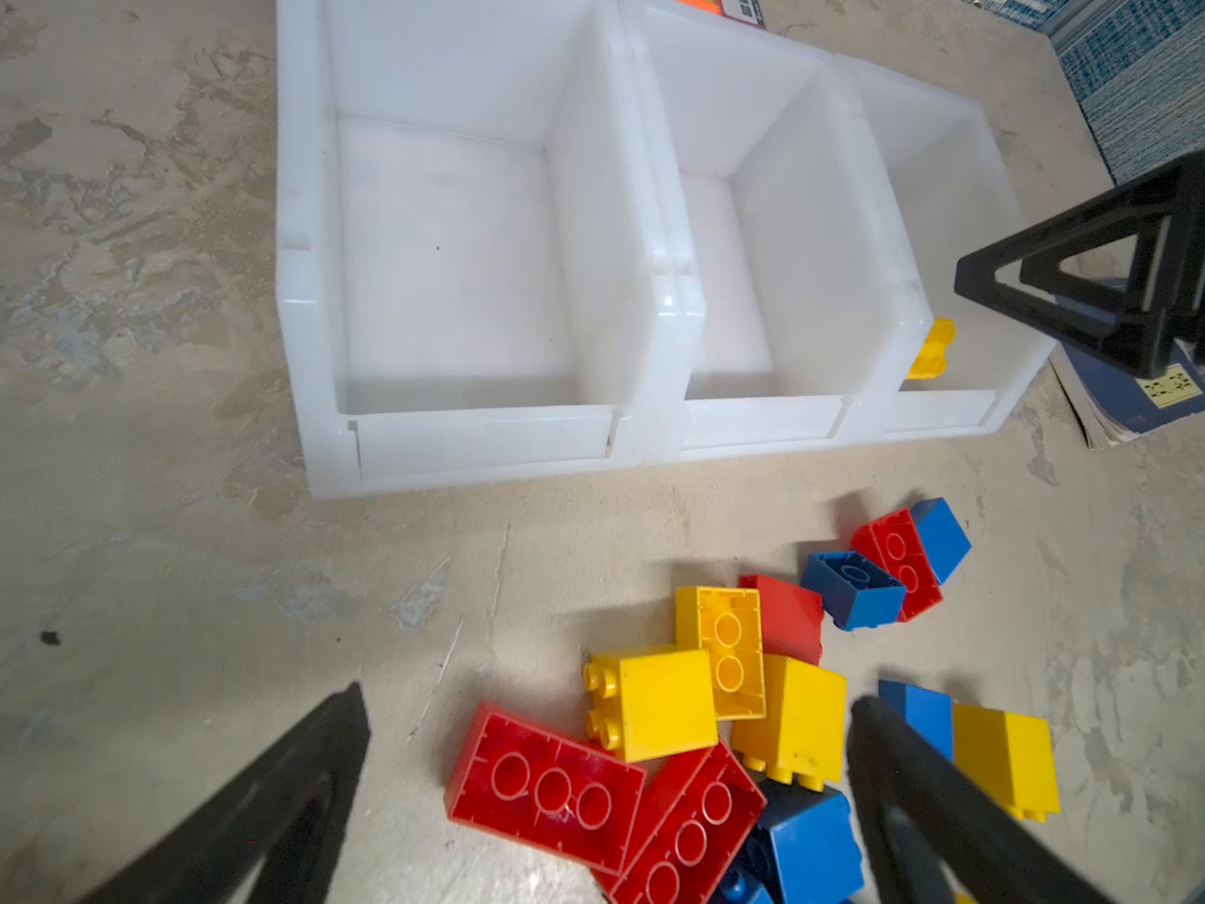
Which way would a fan aimed from the red lego located at (535,789) at the blue lego located at (941,535) push the air, left or right as seen by the camera?
=> right
If the robot collected items in top-down order as shown in the photo, which of the blue lego located at (941,535) or the red lego located at (535,789) would be collected later?
=> the red lego
If an ultrasonic sensor beside the lens pinged both, which echo would return last: the blue lego located at (941,535) or the red lego located at (535,789)?
=> the blue lego
A list of the two items meant to run from right to left was accidentally written left to right. Which item heads that mistaken list, the red lego located at (535,789) or the yellow brick located at (720,626)?
=> the red lego
If the blue lego located at (941,535) tows the yellow brick located at (720,626) behind it, which way is the pair heading in the image, right or left?
=> right
